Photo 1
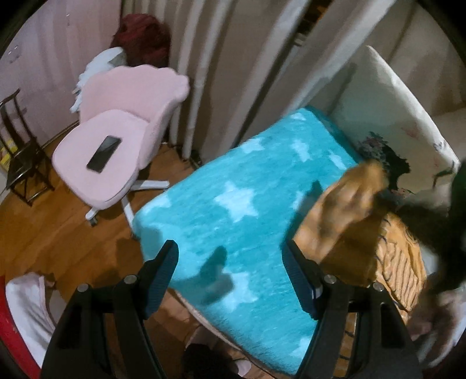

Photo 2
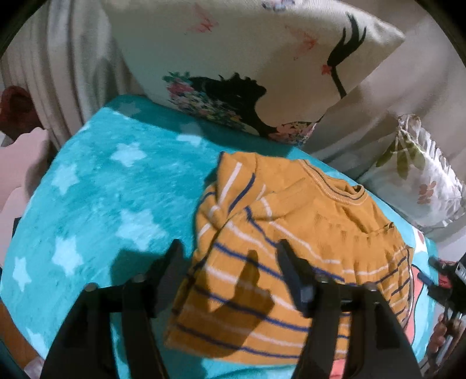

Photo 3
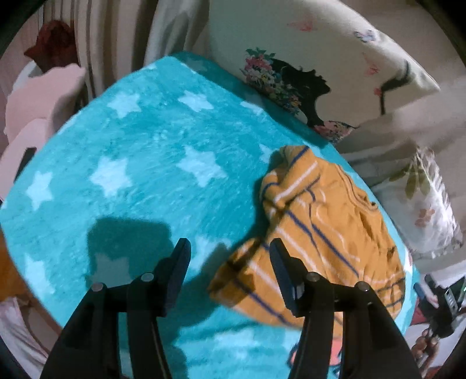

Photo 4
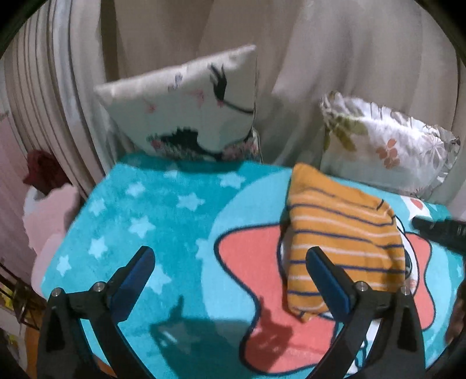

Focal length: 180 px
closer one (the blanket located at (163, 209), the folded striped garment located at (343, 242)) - the folded striped garment
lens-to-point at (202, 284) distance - 24.8 centimeters
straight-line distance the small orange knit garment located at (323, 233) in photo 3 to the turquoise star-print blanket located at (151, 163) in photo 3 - 22.9 centimeters
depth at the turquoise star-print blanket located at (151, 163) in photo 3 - 19.6 centimeters
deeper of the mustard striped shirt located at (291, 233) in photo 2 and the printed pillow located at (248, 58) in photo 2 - the mustard striped shirt
